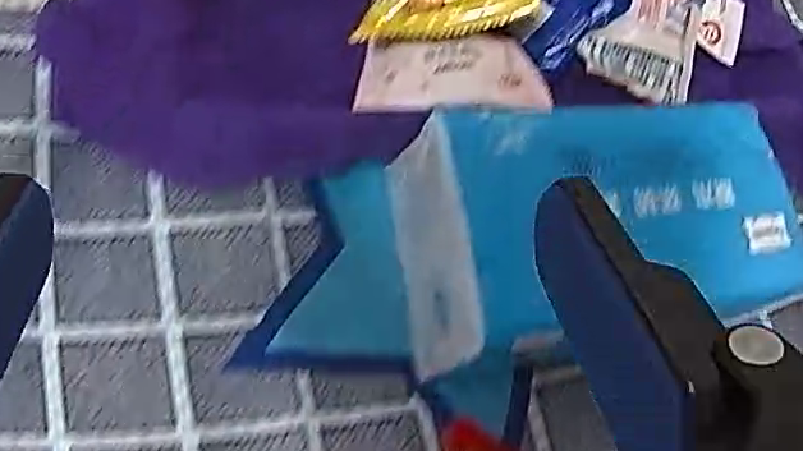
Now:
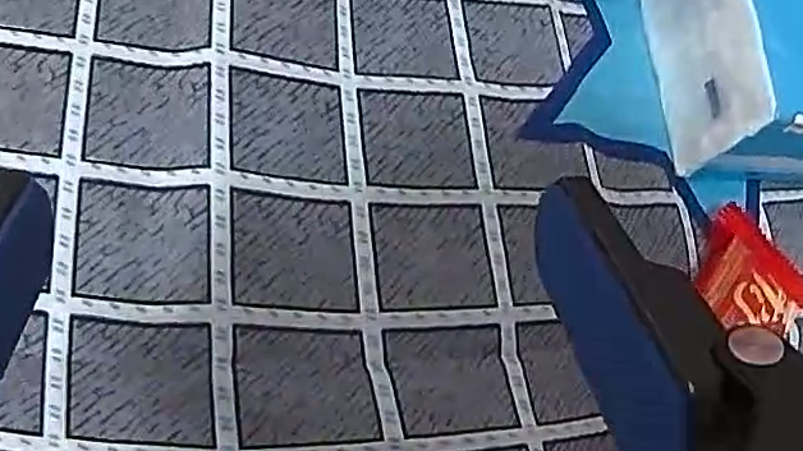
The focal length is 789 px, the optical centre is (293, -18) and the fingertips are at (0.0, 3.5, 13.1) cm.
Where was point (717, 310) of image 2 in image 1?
out of view
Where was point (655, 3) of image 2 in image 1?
[399, 192]
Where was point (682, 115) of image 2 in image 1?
[419, 319]
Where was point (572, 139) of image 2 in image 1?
[285, 364]
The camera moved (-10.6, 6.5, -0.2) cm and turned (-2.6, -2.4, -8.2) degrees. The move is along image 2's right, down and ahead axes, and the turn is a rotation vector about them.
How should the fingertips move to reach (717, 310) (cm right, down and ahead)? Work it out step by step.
Match in image 1: out of view, so can't triangulate
Depth ≈ 20.5 cm
Right of the camera ≈ 13.2 cm
Down from the camera ≈ 10.2 cm
From the fingertips = (right, down, depth) − fingertips = (13.2, 10.2, 20.5) − (0.0, 3.5, 13.1) = (13.2, 6.7, 7.4) cm
Between the fingers? no
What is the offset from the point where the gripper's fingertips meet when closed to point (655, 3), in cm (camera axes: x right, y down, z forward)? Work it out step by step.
Match in image 1: (399, 192)
Lens distortion: too large to triangulate
Depth ≈ 29.5 cm
Right of the camera ≈ 14.6 cm
Down from the camera ≈ 0.8 cm
From the fingertips = (right, down, depth) − fingertips = (14.6, 0.8, 29.5) − (0.0, 3.5, 13.1) = (14.6, -2.7, 16.4) cm
Between the fingers? no
